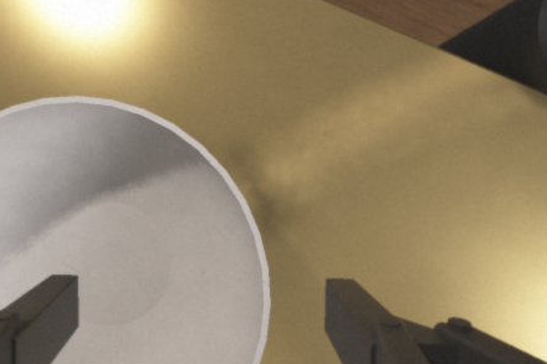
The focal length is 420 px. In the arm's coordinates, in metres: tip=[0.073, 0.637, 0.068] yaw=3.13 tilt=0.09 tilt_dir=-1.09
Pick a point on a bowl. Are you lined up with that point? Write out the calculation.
Bowl: pixel (93, 224)
Spot straight below the gripper: (219, 237)
Offset right in the picture: about -0.080 m
Offset up in the picture: about 0.004 m
Picture right, in the arm's axes = (cos(yaw), sin(yaw)) = (cos(3.13), sin(3.13)) = (-1.000, 0.012)
Picture up, in the arm's axes = (-sin(yaw), cos(yaw)) = (-0.012, -1.000)
Move = offset right * picture right + offset up * picture up = -0.080 * (-1.000, 0.012) + 0.004 * (-0.012, -1.000) = (0.080, -0.005) m
New position = tip + move = (0.073, 0.637) + (0.080, -0.005) = (0.153, 0.632) m
Distance to move = sqrt(0.080^2 + (-0.005)^2) = 0.080 m
Lined up (within 0.02 m)? 0.080 >= 0.02, so no
